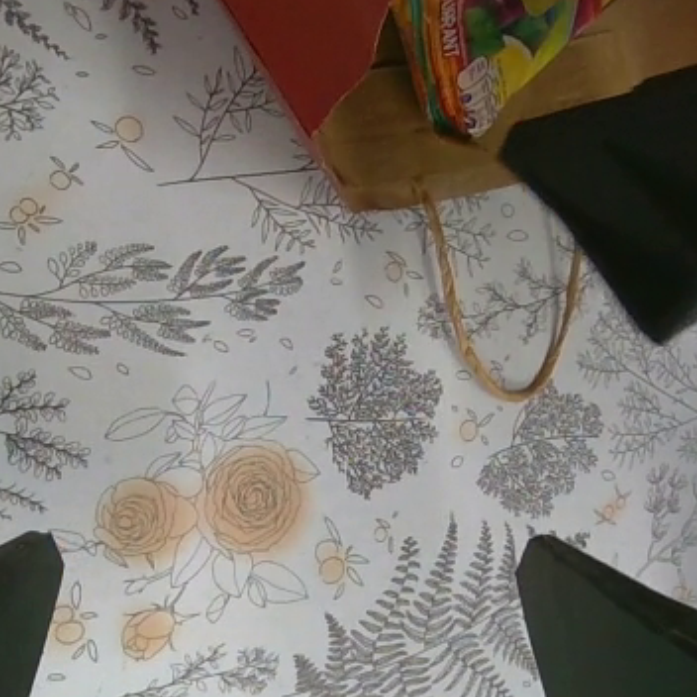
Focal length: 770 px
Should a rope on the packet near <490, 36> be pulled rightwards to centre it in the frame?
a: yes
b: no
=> b
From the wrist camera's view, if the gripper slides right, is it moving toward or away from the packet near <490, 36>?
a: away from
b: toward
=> b
